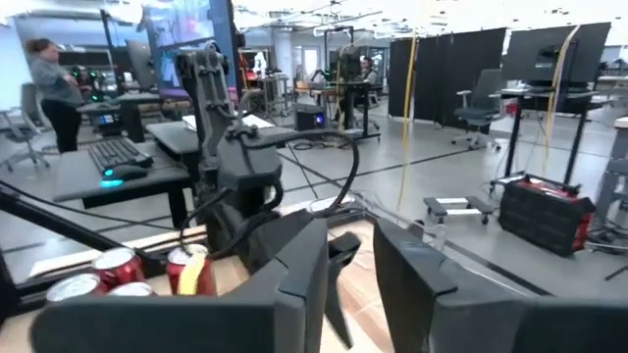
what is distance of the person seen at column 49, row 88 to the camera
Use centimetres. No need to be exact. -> 324 cm
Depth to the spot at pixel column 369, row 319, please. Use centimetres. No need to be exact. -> 51 cm
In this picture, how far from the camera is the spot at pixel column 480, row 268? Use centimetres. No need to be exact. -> 201 cm
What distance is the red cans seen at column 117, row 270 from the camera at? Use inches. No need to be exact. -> 18 in
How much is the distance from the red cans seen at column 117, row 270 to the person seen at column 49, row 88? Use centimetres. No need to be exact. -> 389 cm
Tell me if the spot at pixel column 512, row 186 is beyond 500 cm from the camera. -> nope
